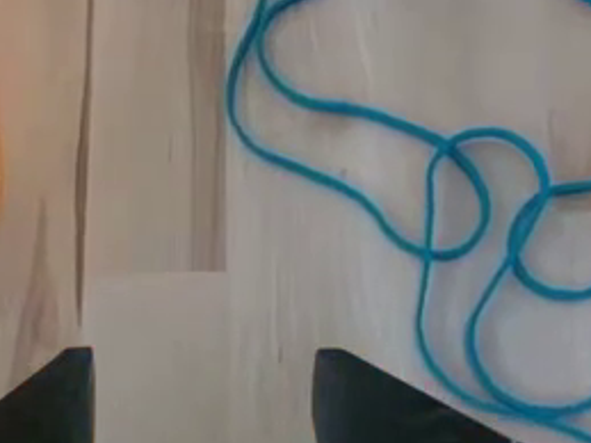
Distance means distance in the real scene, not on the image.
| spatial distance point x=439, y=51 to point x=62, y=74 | 11.5 cm |
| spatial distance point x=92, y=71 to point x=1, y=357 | 9.5 cm |
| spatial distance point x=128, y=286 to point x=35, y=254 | 3.2 cm |
